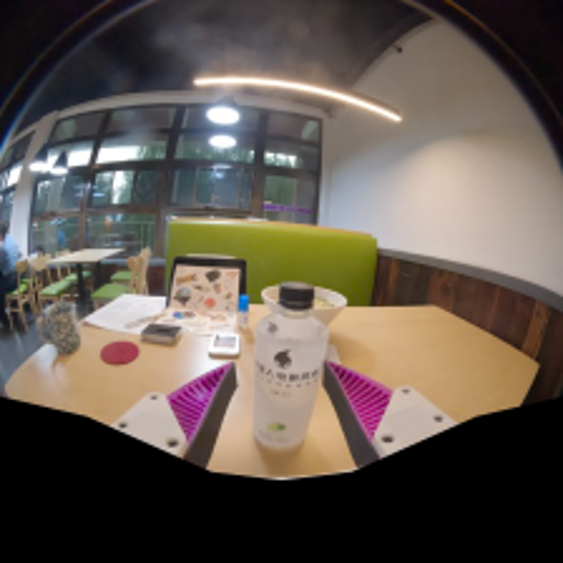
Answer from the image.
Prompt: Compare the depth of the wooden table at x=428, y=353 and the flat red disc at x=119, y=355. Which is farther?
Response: wooden table

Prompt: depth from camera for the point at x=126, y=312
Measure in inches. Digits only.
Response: 20.1

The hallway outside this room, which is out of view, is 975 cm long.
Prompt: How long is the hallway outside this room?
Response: 975 cm

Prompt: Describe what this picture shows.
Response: A gripper reaches toward a bottle on a wooden table holding a bowl, papers and other small items, with a green bench seat, more tables and chairs, and large windows behind.

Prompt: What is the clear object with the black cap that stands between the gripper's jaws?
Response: It is a plastic bottle.

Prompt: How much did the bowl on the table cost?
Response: Can't tell from the photo.

